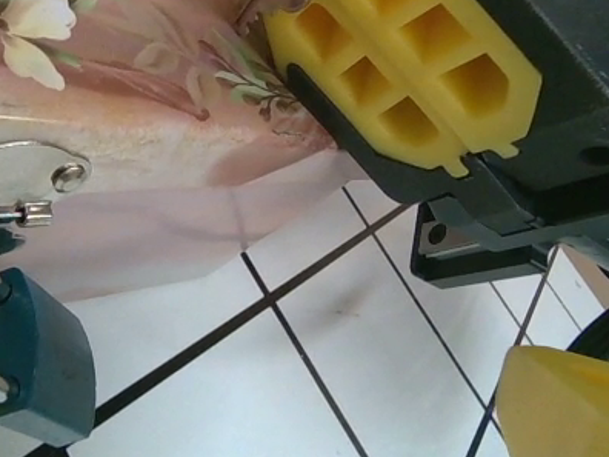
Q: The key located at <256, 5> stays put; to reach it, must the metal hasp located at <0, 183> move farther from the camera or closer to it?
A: farther
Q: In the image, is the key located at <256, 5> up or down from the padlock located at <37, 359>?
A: up
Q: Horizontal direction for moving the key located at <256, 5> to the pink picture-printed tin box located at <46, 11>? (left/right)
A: left
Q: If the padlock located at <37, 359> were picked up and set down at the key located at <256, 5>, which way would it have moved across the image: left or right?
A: right
